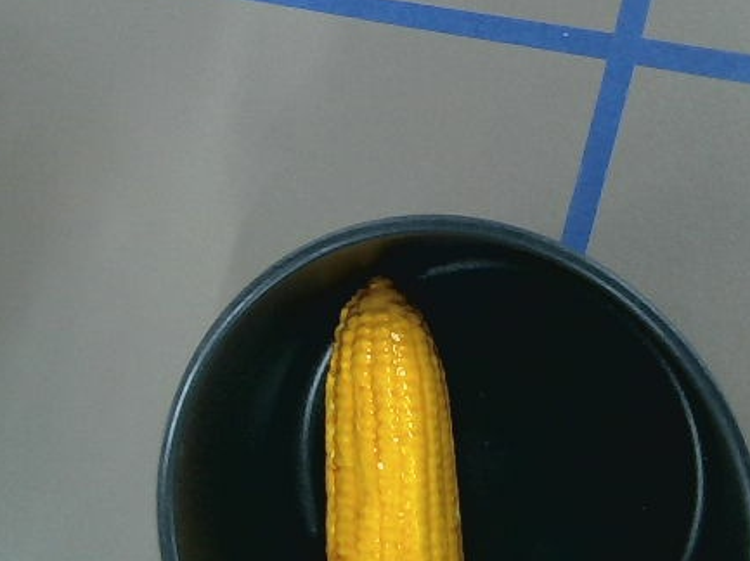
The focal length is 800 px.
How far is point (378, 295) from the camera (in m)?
0.295
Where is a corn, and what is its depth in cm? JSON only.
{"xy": [392, 502], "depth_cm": 27.7}
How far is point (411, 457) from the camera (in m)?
0.280
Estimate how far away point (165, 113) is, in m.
0.359
